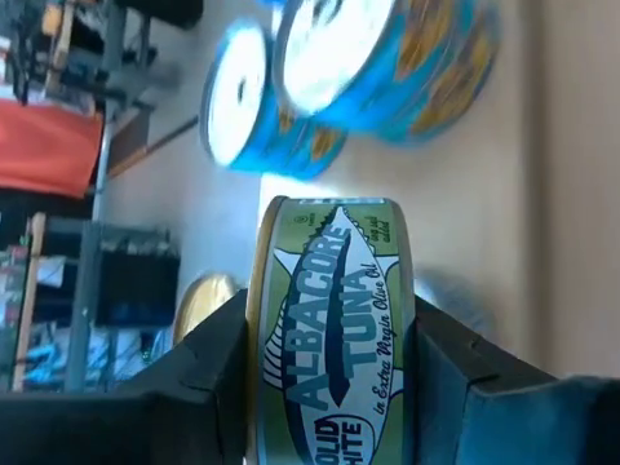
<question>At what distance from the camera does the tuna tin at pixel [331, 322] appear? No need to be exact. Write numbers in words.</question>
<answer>Eighty-three millimetres</answer>
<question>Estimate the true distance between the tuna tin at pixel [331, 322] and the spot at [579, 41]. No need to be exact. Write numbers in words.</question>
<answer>Two hundred nine millimetres</answer>
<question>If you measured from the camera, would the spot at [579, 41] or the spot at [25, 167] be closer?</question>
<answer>The spot at [579, 41]</answer>
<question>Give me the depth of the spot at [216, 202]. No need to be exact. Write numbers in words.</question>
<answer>Two thousand three hundred ninety-three millimetres</answer>
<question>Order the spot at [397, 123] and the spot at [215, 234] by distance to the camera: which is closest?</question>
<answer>The spot at [397, 123]</answer>
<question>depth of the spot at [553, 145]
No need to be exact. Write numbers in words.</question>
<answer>Two hundred thirteen millimetres</answer>
